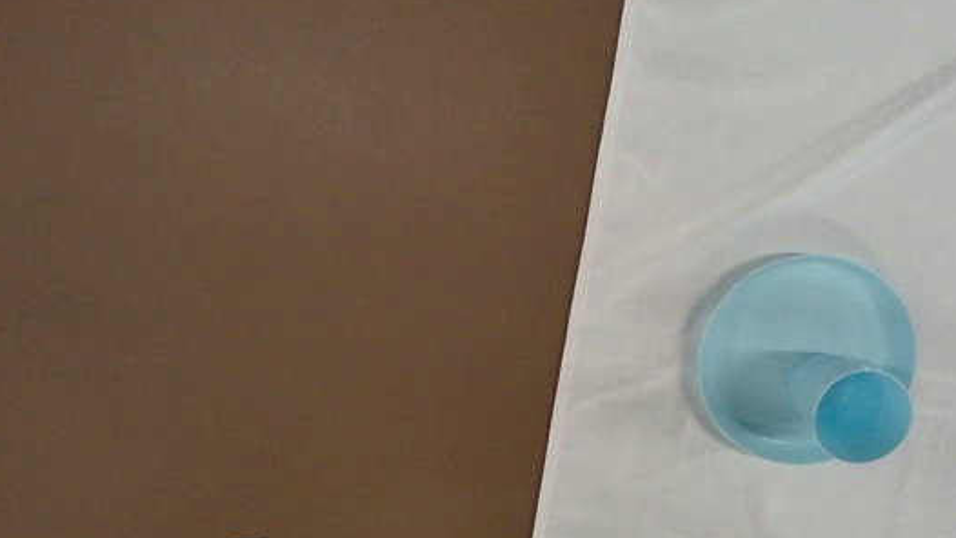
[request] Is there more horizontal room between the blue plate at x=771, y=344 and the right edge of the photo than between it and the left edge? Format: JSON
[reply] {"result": "no"}
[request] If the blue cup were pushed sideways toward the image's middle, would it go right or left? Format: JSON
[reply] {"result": "left"}
